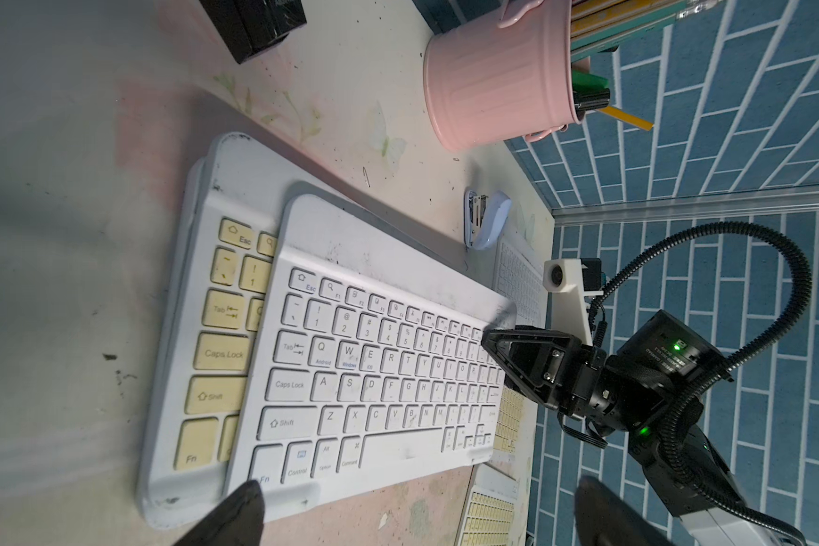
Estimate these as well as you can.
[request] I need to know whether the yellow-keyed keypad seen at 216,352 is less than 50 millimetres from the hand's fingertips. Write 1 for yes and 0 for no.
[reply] 0
